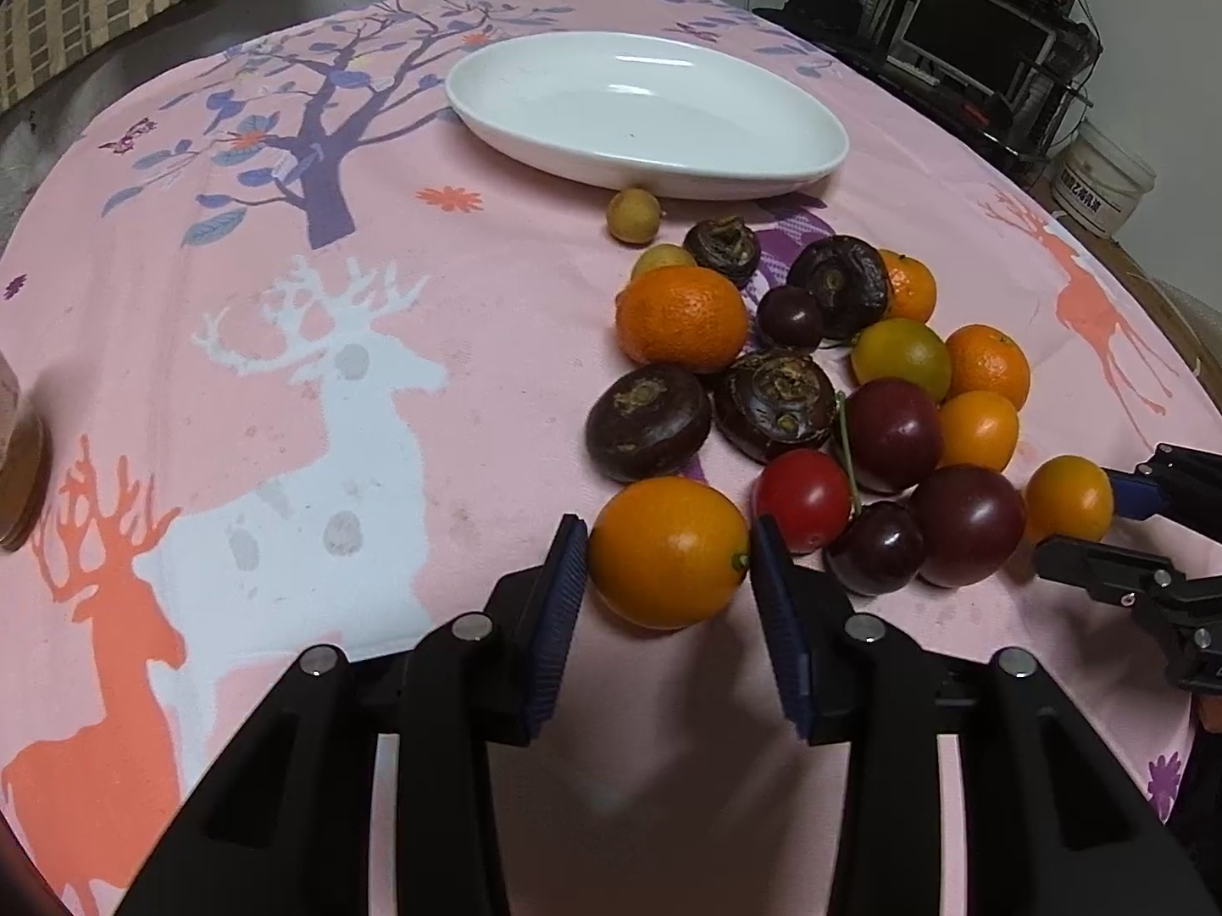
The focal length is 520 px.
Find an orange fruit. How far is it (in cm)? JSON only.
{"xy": [666, 541], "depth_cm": 10.8}
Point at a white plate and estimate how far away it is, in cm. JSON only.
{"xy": [610, 109], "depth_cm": 30.7}
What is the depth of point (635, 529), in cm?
11.0
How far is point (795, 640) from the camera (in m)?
0.077
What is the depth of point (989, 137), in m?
0.820
